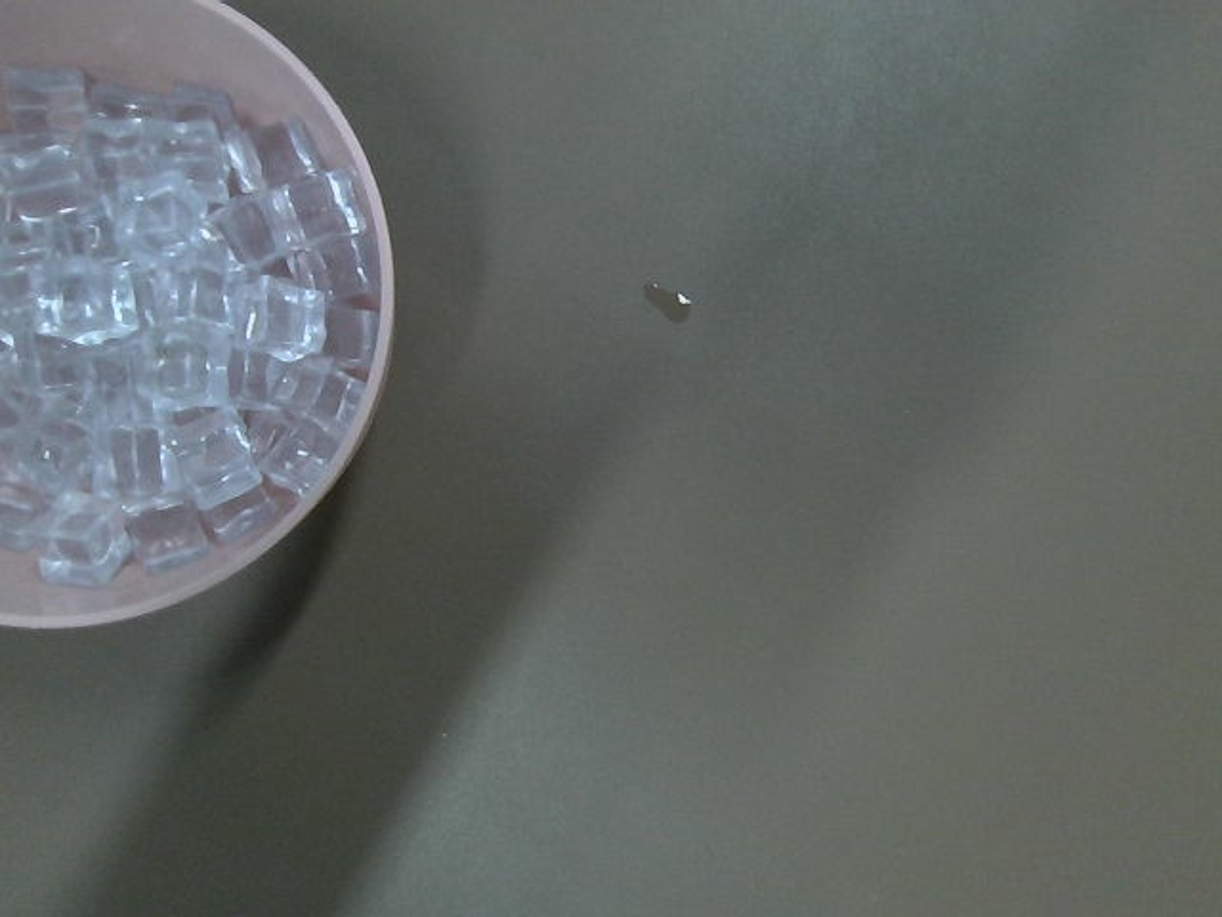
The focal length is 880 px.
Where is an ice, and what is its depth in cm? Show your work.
Position in the image: (86, 545)
Endpoints: (79, 586), (95, 497)
Size in the image = sqrt((95 - 79)^2 + (586 - 497)^2) = 90 px
Actual size: about 3.0 cm
Distance = focal length * actual size / size in the image = 880 * 3.0 / 90 = 29.3 cm
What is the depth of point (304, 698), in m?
0.352
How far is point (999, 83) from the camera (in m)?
0.369
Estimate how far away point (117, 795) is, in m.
0.348
